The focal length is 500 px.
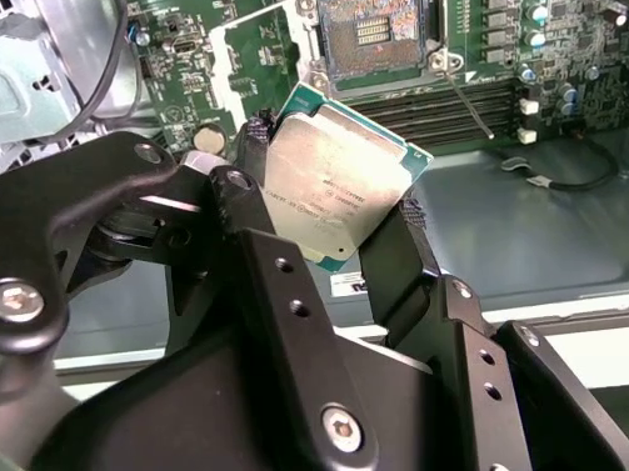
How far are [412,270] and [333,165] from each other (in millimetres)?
37

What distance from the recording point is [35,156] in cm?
28.3

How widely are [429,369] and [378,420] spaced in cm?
2.3

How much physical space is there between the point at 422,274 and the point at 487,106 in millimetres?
224

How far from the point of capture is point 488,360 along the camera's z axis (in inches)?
3.79

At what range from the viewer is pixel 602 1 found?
277mm

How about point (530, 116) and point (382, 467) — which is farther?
point (530, 116)

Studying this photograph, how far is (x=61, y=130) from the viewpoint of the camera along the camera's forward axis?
23.5cm

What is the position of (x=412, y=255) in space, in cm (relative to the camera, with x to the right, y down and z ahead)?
(2.6, 0.5, 13.3)

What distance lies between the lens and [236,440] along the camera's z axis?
64 millimetres

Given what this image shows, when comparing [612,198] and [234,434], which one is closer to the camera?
[234,434]

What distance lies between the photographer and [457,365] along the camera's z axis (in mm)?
91

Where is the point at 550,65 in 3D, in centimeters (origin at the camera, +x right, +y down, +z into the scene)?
(14.3, -10.3, 29.9)

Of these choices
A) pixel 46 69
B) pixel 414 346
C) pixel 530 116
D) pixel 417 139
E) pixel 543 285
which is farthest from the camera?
pixel 417 139

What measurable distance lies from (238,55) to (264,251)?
0.771 ft

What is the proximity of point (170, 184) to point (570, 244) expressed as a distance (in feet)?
0.73

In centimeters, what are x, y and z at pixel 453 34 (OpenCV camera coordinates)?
(8.1, -11.8, 28.7)

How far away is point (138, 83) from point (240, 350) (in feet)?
0.92

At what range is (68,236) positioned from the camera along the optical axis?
83 millimetres

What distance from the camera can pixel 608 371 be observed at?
223 mm

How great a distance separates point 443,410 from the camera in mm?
86

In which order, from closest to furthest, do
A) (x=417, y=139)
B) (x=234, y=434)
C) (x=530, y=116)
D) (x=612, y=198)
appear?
(x=234, y=434) → (x=612, y=198) → (x=530, y=116) → (x=417, y=139)

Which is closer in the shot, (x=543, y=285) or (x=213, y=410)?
(x=213, y=410)
